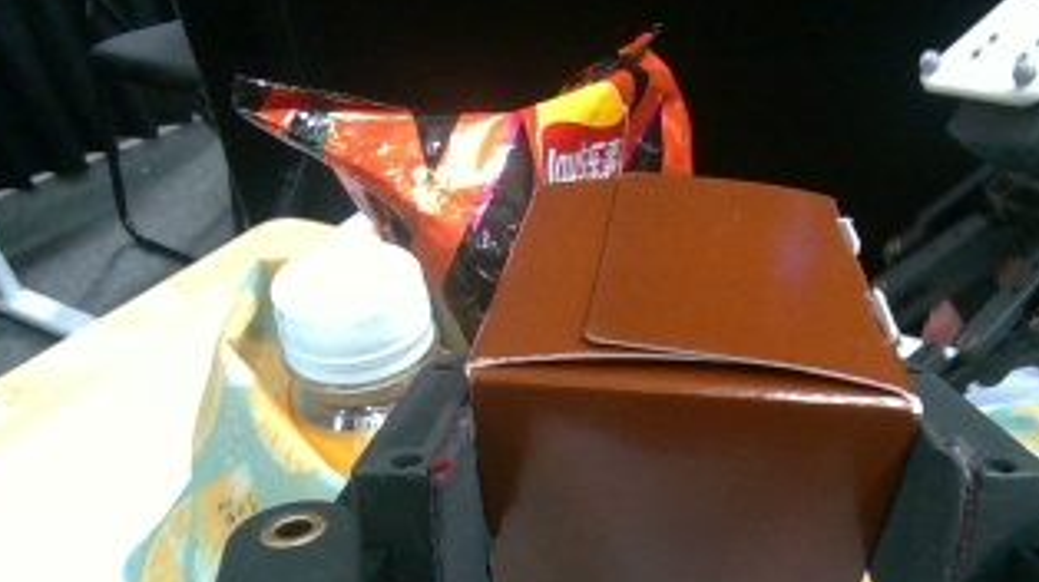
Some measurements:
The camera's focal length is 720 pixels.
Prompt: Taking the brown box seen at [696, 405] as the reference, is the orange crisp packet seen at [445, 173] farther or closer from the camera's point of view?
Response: farther

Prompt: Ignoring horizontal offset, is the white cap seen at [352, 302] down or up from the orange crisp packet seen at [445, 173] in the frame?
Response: down

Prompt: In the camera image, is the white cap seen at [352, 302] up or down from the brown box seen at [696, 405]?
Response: up

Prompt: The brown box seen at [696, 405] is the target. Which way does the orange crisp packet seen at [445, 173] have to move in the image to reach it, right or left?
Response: right

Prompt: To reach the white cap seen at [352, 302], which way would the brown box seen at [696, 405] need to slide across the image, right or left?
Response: left

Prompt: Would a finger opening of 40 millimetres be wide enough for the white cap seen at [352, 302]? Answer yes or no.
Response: yes

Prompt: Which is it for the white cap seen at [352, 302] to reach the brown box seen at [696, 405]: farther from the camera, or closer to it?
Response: closer

